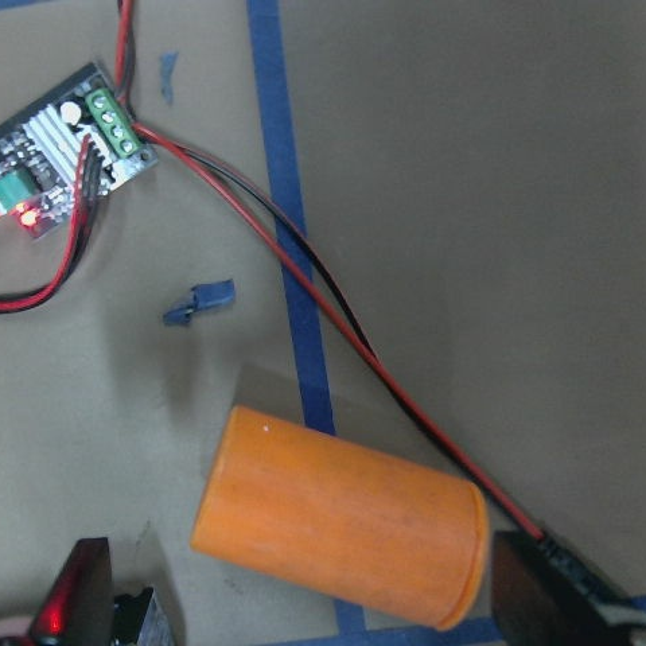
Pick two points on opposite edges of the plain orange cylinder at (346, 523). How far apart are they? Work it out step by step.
Actual size ≈ 4.4 cm
Opposite edges: (324, 592), (371, 450)
Size in pixels = sqrt((371 - 324)^2 + (592 - 450)^2) = 150 px
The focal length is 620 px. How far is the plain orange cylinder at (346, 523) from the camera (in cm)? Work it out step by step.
Depth = focal length * actual size / size in pixels = 620 * 4.4 / 150 = 18.2 cm
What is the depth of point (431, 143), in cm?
20.3
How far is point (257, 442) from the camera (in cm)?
18.4
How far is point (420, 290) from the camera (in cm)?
20.9
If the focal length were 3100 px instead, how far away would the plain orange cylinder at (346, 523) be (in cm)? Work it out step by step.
Depth = focal length * actual size / size in pixels = 3100 * 4.4 / 150 = 90.9 cm
